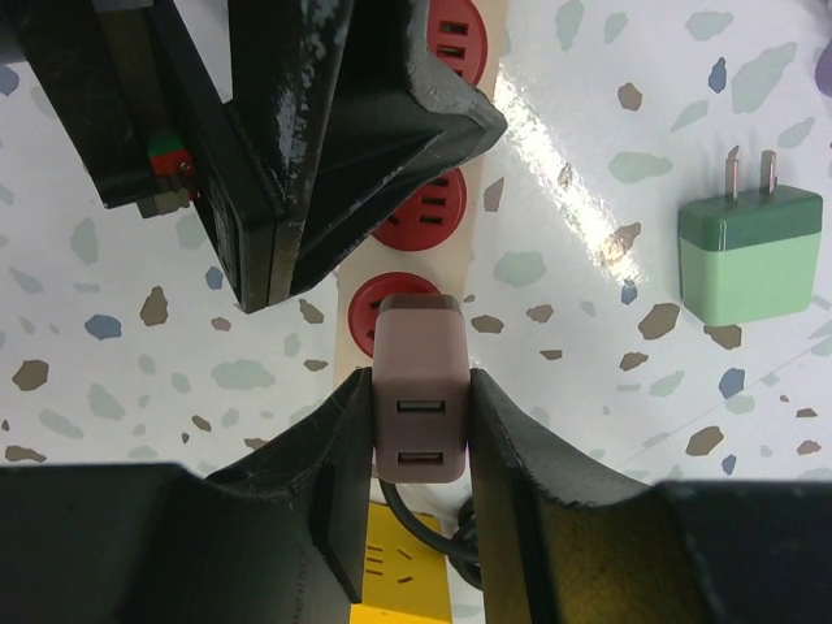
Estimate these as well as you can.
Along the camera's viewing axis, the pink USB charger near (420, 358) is 13.0 centimeters out.
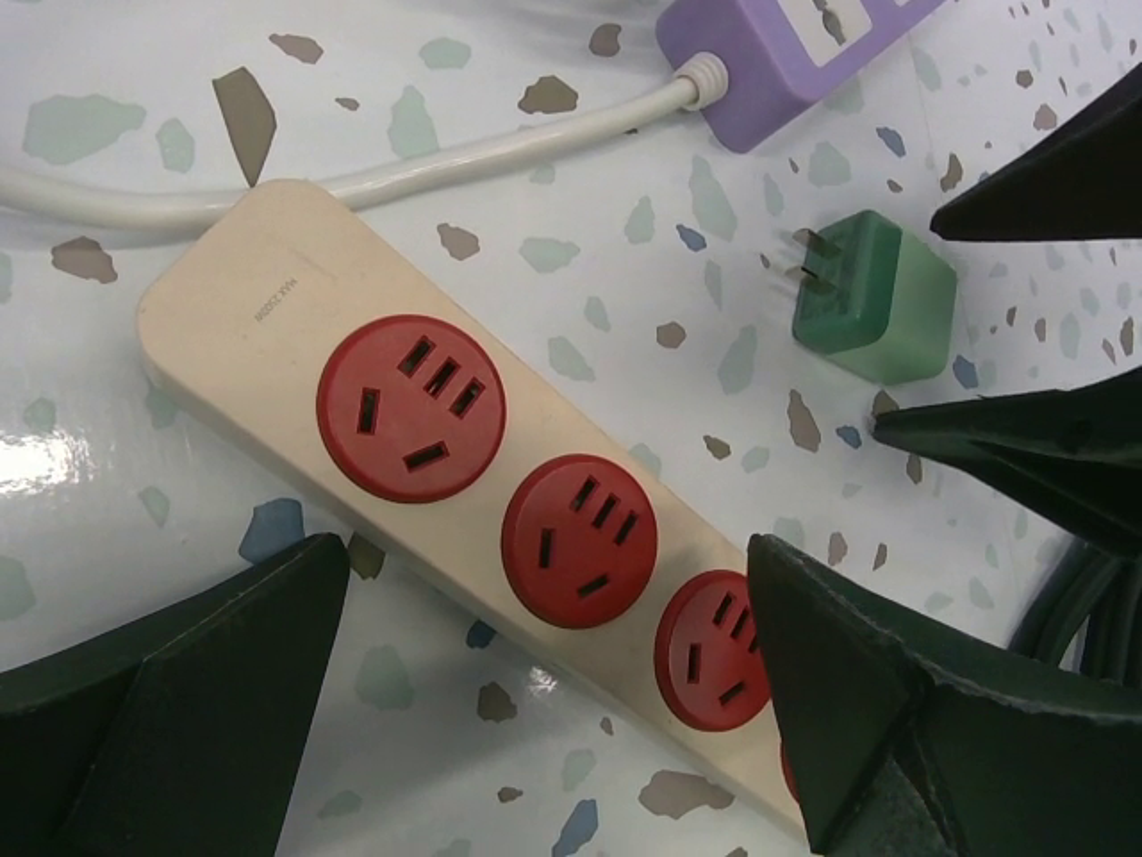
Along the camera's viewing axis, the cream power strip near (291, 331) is 12.5 centimeters out.
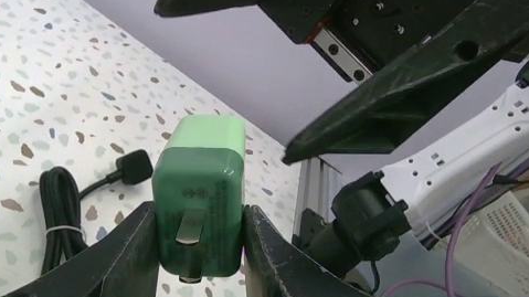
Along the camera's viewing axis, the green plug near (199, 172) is 12.4 centimeters out.
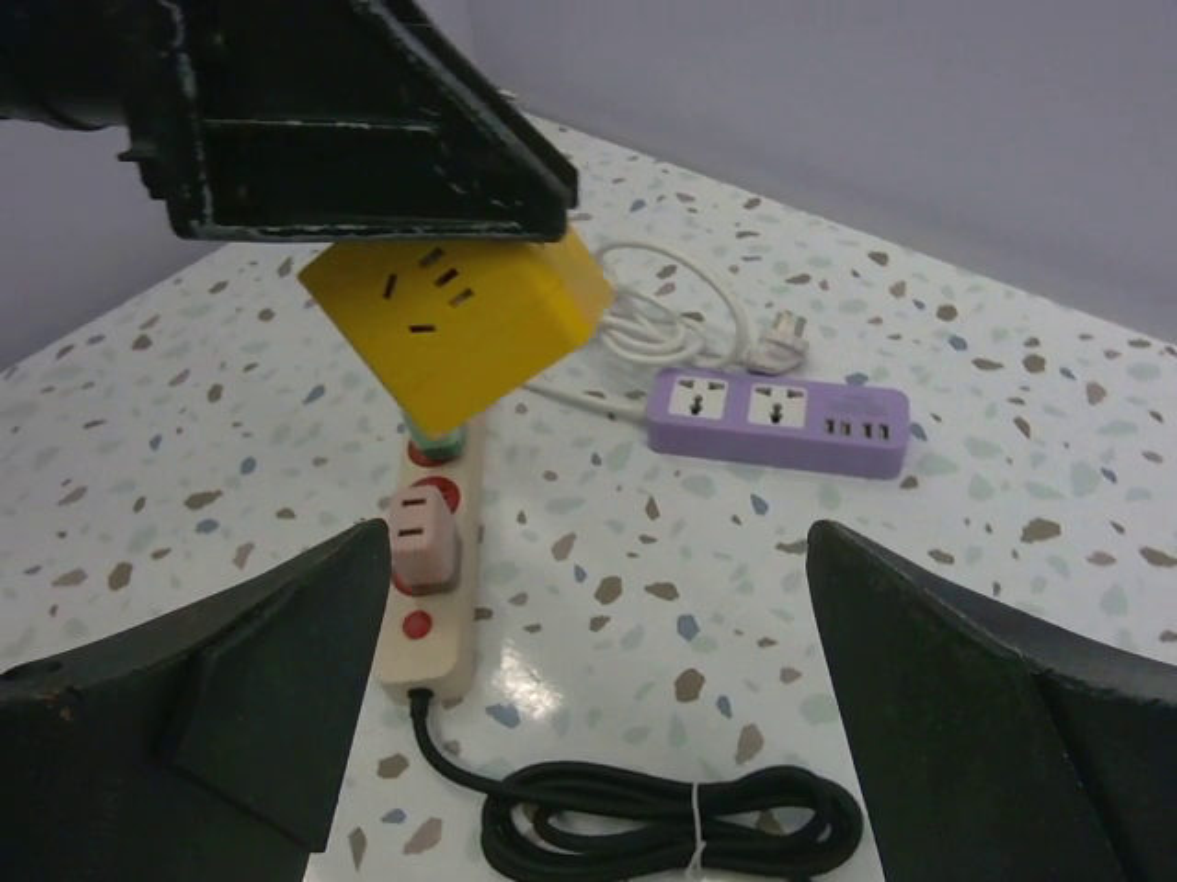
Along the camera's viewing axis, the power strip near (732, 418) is 44.5 centimeters out.
